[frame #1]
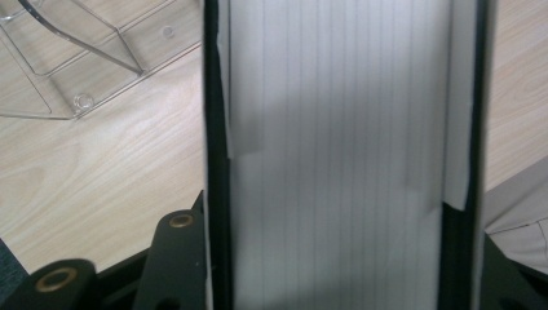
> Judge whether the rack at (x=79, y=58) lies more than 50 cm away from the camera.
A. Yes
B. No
B. No
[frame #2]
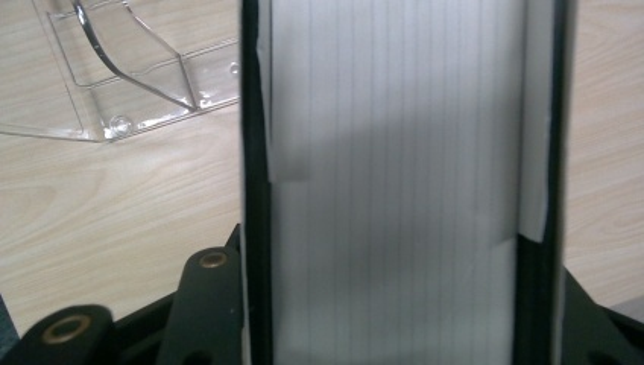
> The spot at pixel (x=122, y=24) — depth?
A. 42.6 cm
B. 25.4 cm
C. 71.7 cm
B. 25.4 cm
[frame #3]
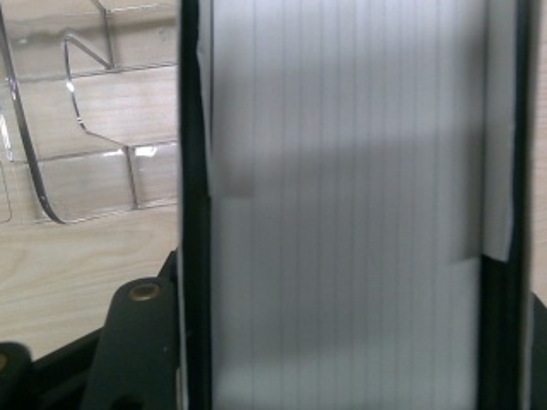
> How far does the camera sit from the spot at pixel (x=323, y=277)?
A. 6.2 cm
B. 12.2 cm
A. 6.2 cm
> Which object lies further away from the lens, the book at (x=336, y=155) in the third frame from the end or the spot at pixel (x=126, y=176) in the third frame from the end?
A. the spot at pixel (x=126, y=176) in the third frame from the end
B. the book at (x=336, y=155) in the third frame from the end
A. the spot at pixel (x=126, y=176) in the third frame from the end
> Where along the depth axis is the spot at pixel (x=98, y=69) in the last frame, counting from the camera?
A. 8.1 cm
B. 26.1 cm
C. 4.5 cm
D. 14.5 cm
B. 26.1 cm
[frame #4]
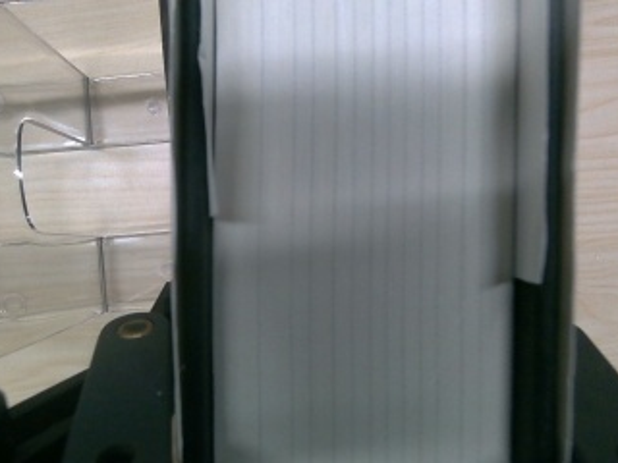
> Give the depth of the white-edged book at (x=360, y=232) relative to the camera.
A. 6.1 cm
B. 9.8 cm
A. 6.1 cm
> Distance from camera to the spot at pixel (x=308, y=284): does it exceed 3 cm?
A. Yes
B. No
A. Yes
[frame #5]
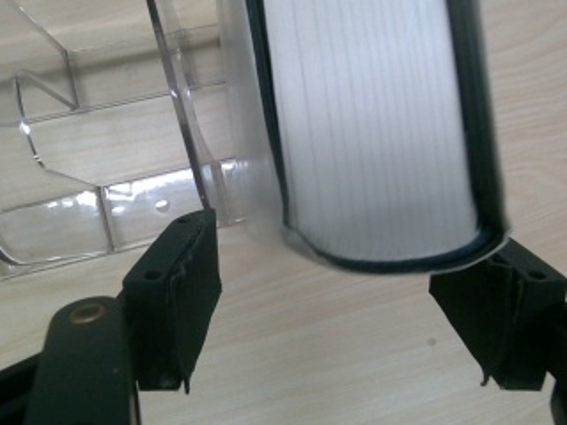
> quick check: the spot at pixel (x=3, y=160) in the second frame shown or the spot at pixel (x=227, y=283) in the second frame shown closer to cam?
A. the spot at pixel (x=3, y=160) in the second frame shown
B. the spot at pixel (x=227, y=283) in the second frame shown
B. the spot at pixel (x=227, y=283) in the second frame shown
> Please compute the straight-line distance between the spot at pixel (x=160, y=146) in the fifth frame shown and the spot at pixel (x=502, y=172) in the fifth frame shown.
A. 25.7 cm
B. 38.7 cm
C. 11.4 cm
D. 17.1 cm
A. 25.7 cm
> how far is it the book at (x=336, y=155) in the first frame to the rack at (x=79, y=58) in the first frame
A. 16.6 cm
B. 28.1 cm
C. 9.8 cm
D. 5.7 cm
B. 28.1 cm
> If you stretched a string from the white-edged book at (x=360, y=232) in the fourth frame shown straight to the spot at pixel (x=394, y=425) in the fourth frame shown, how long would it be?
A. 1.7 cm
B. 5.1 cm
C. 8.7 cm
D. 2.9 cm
D. 2.9 cm
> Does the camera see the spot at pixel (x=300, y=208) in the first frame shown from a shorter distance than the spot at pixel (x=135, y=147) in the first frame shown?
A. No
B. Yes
B. Yes
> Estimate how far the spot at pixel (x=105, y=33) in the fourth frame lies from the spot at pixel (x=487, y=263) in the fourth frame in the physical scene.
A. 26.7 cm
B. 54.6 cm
A. 26.7 cm
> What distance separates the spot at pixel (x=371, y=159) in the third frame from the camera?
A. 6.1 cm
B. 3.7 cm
A. 6.1 cm
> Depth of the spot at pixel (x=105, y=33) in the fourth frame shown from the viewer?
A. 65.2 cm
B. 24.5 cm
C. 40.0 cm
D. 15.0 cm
B. 24.5 cm
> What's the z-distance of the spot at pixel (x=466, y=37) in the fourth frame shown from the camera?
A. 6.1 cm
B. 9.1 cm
A. 6.1 cm
